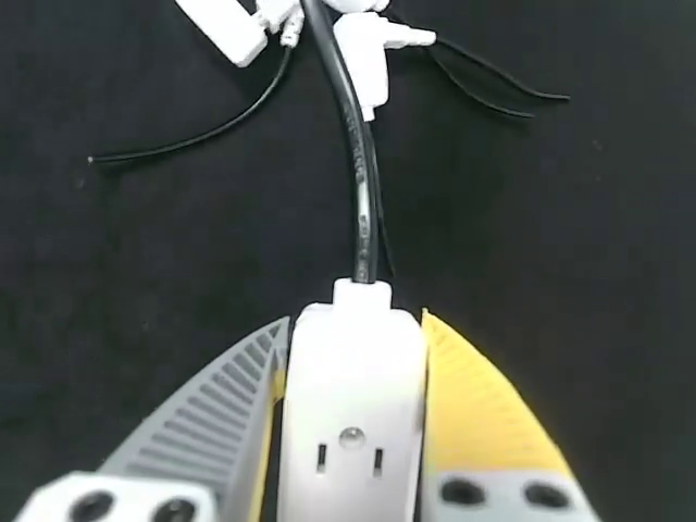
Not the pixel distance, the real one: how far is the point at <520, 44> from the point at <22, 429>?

38.3 cm

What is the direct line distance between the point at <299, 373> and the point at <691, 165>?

44.1 cm

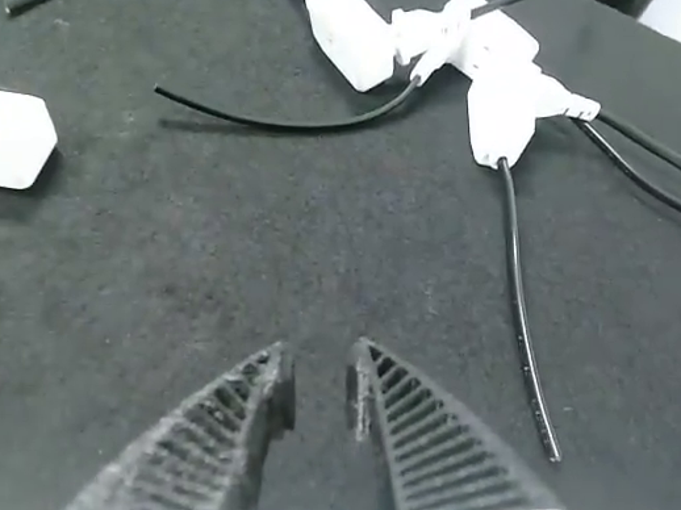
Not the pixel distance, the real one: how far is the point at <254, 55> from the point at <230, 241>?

10.0 cm

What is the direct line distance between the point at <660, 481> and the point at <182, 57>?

24.3 cm

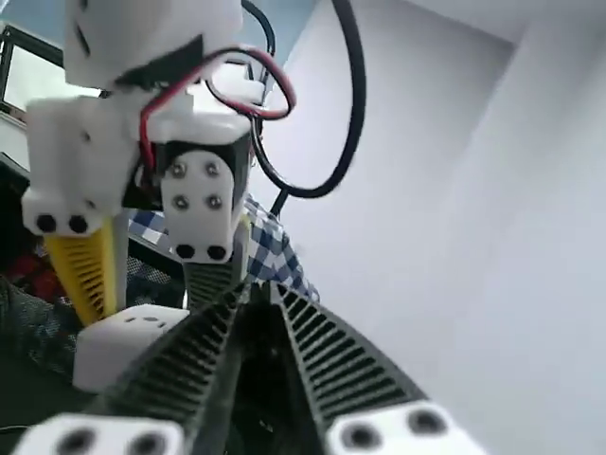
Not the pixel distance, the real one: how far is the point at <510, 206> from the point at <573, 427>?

72.4 cm

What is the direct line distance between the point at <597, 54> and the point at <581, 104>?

20.9 cm

